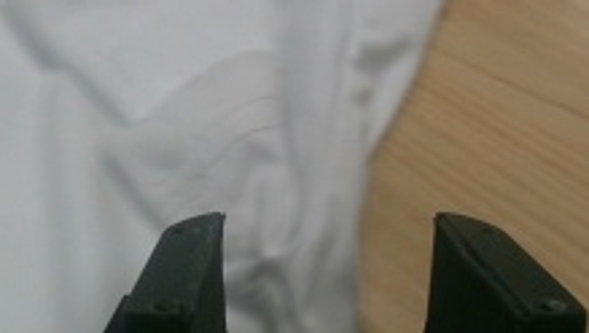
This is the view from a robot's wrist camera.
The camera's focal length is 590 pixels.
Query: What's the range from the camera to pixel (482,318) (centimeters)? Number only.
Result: 7.8
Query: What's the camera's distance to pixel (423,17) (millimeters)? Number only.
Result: 186
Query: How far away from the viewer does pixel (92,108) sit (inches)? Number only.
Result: 5.7
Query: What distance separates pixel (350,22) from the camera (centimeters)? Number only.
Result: 17.9
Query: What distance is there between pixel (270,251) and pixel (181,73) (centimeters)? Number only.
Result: 5.6
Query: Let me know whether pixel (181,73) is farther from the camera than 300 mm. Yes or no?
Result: no
